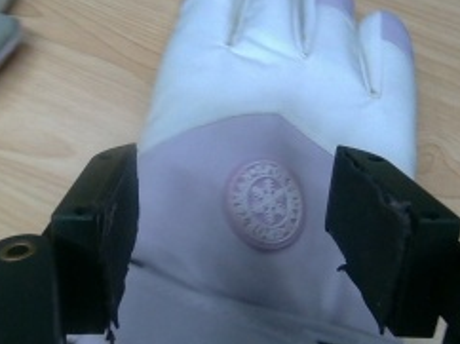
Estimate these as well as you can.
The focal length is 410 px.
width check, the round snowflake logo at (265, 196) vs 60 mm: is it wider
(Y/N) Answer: N
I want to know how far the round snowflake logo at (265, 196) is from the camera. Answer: Approximately 0.132 m.
